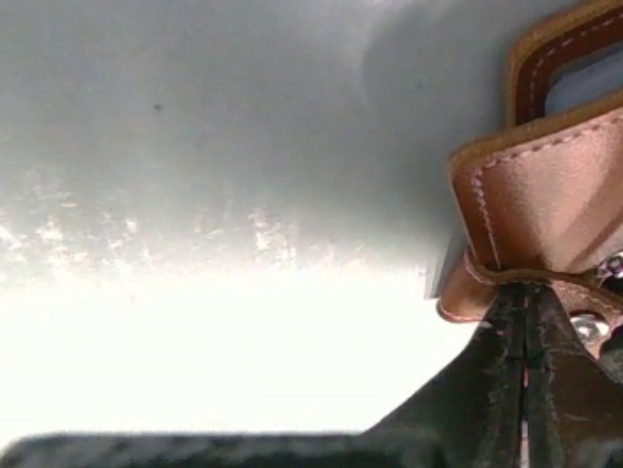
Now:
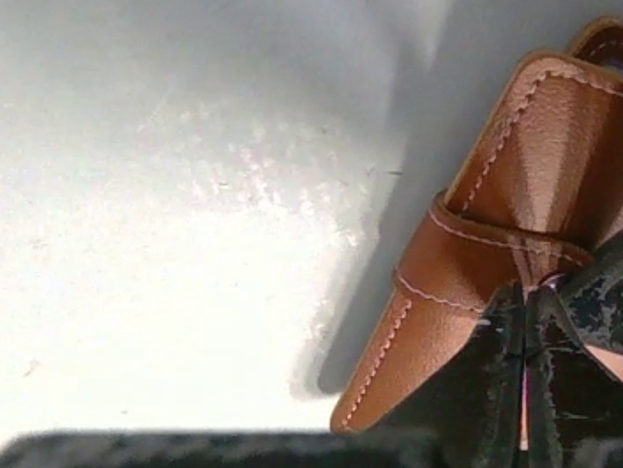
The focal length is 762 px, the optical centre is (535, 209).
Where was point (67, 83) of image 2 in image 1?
out of view
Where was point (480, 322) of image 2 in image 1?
on the gripper
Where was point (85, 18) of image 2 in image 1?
out of view
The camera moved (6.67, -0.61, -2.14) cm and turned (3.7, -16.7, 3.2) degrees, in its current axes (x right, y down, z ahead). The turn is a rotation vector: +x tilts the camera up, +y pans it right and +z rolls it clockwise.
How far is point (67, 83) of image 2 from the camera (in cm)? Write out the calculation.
Same point in image 1: out of view, so can't triangulate
Depth: about 10.6 cm
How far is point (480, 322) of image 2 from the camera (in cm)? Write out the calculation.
Same point in image 1: it moves with the camera, so can't triangulate
Depth: about 12.3 cm
